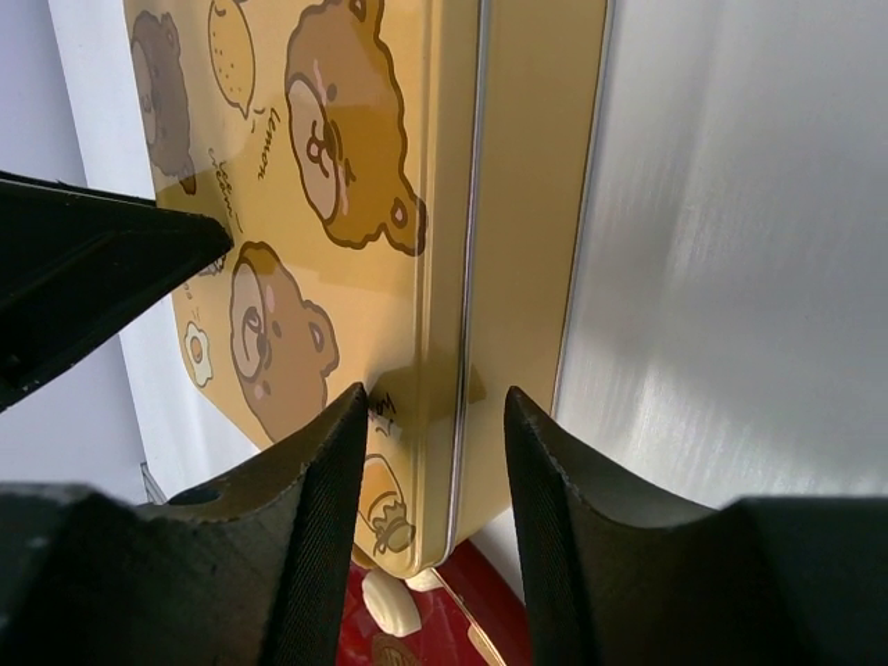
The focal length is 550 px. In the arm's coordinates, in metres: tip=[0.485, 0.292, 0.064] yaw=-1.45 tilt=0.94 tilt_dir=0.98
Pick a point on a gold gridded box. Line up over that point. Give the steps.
Gold gridded box: pixel (386, 153)
Where the gripper would land: (435, 398)
Gap right in the image ~ 0.003 m
Gap up in the image ~ 0.064 m
Image right, in the arm's axes = (cos(yaw), sin(yaw)) = (cos(-1.45), sin(-1.45)) = (0.121, -0.993)
Image up, in the arm's axes = (-sin(yaw), cos(yaw)) = (0.993, 0.121)
Move = gap right * image right + gap up * image up = 0.003 * (0.121, -0.993) + 0.064 * (0.993, 0.121) = (0.064, 0.005) m
New position = tip + move = (0.485, 0.292) + (0.064, 0.005) = (0.549, 0.297) m
Distance to move = sqrt(0.064**2 + 0.005**2) = 0.064 m
Lined up to begin with (within 0.02 m)? 0.064 >= 0.02, so no
